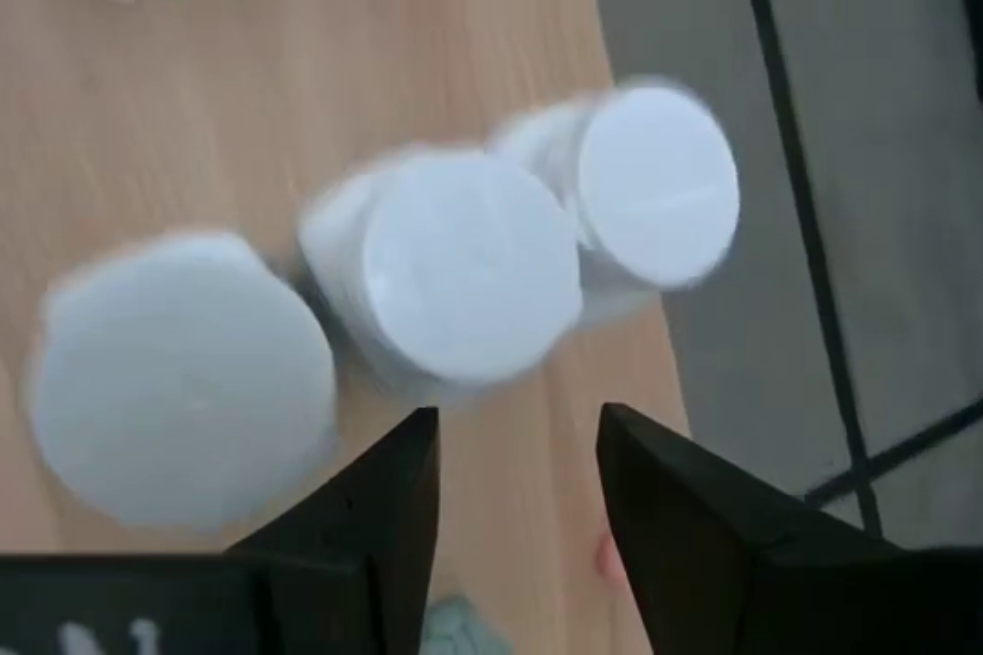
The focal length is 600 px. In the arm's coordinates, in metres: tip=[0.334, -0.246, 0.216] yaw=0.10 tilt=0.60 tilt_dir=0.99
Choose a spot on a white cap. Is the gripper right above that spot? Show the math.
White cap: pixel (182, 381)
Going straight down, the gripper lands at: (398, 416)
Gap right in the picture: about -0.056 m
Gap up in the picture: about 0.010 m
Picture right, in the arm's axes = (cos(yaw), sin(yaw)) = (cos(0.10), sin(0.10)) = (0.995, 0.100)
Picture up, in the arm's axes = (-sin(yaw), cos(yaw)) = (-0.100, 0.995)
Move = gap right * picture right + gap up * picture up = -0.056 * (0.995, 0.100) + 0.010 * (-0.100, 0.995) = (-0.057, 0.004) m
Target = tip + move = (0.334, -0.246) + (-0.057, 0.004) = (0.277, -0.242) m
Length of the move = sqrt((-0.057)^2 + 0.004^2) = 0.057 m
Lined up (within 0.02 m)? 0.057 >= 0.02, so no
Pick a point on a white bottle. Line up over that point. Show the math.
White bottle: pixel (627, 148)
Going straight down, the gripper lands at: (398, 416)
Gap right in the picture: about 0.016 m
Gap up in the picture: about 0.053 m
Picture right, in the arm's axes = (cos(yaw), sin(yaw)) = (cos(0.10), sin(0.10)) = (0.995, 0.100)
Picture up, in the arm's axes = (-sin(yaw), cos(yaw)) = (-0.100, 0.995)
Move = gap right * picture right + gap up * picture up = 0.016 * (0.995, 0.100) + 0.053 * (-0.100, 0.995) = (0.011, 0.054) m
Target = tip + move = (0.334, -0.246) + (0.011, 0.054) = (0.345, -0.192) m
Length of the move = sqrt(0.011^2 + 0.054^2) = 0.055 m
Lined up before moving (within 0.02 m)? 0.055 >= 0.02, so no
